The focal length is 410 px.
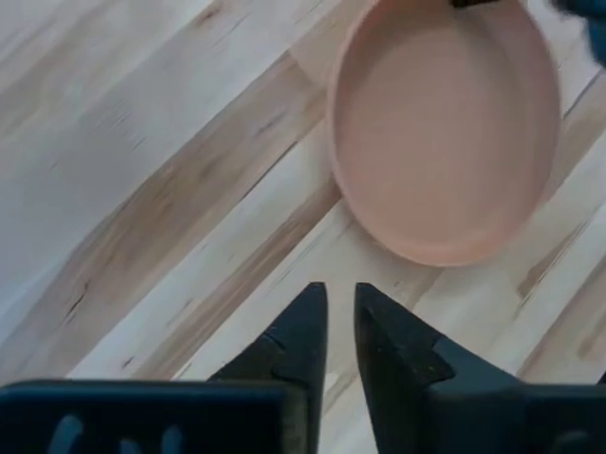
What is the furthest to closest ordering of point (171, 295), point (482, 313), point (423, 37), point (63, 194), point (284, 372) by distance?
point (482, 313) > point (423, 37) > point (171, 295) > point (63, 194) > point (284, 372)

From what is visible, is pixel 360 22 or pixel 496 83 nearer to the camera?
pixel 360 22

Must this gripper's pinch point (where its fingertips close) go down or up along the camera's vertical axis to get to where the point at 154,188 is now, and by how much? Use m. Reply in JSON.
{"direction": "up", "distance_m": 0.041}

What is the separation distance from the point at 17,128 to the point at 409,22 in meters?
0.23

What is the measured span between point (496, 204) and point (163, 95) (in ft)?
0.79

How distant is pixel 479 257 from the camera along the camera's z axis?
29.8 cm

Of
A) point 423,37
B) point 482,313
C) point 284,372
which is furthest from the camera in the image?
point 482,313

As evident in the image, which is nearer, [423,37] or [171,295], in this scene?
[171,295]

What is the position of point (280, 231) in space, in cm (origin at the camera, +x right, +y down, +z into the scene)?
(-1.3, 0.3, 25.0)

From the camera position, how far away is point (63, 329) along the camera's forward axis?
21.3 cm

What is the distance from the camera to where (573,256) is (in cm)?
34.7

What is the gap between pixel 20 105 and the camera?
0.643ft

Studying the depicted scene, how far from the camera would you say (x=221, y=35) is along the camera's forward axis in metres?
0.23

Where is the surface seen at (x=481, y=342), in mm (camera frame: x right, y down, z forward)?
(141, 91, 319)

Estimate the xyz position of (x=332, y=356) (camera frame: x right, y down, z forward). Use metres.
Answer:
(0.020, 0.087, 0.272)

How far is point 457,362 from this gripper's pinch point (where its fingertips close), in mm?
47

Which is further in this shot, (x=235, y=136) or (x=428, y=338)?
(x=235, y=136)

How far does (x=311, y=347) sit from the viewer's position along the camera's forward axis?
69 millimetres

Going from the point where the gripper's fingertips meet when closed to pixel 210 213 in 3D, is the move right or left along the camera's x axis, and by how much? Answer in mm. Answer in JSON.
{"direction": "left", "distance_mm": 64}

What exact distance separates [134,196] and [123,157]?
0.02 m

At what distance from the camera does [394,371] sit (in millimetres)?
70

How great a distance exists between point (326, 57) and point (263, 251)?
0.406ft

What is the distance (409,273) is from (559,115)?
0.16 m

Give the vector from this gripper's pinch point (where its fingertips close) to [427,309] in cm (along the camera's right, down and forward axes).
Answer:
(7.9, 4.0, 18.7)

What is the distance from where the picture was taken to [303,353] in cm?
6.6

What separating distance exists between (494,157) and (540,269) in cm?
10.9

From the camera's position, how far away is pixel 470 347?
1.035ft
